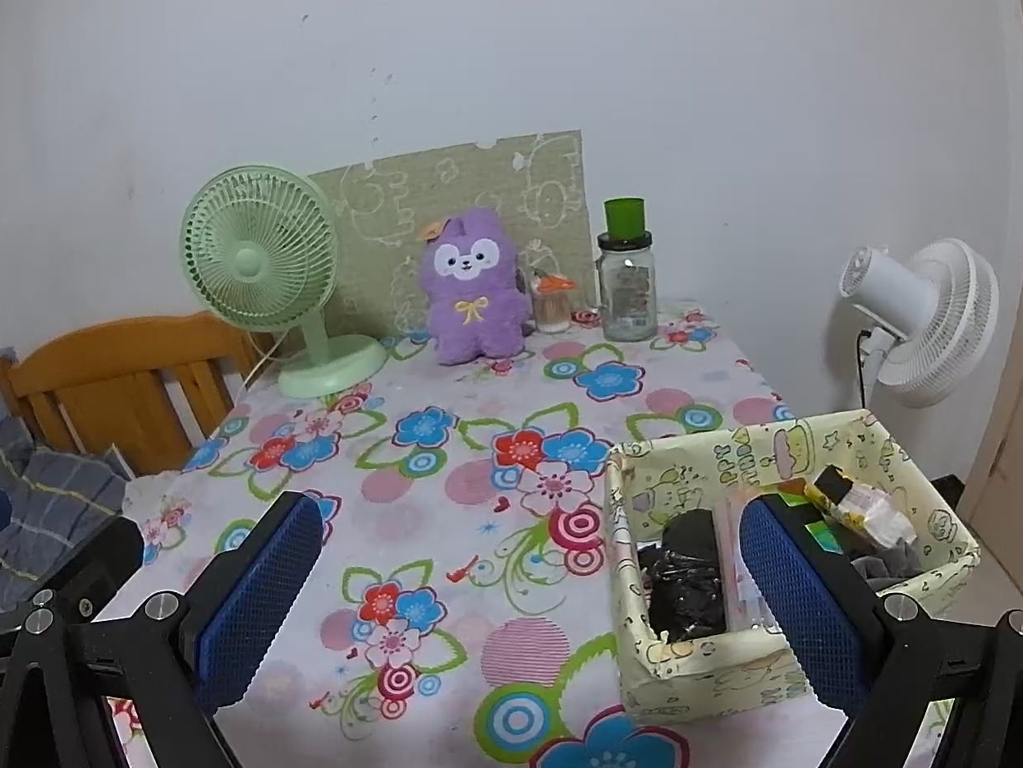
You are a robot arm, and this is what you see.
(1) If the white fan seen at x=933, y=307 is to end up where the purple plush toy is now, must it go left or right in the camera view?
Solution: Left
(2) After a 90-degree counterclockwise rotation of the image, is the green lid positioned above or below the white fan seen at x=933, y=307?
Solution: Below
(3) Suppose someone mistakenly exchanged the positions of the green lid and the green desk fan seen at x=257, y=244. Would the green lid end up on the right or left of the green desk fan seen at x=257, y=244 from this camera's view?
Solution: Left
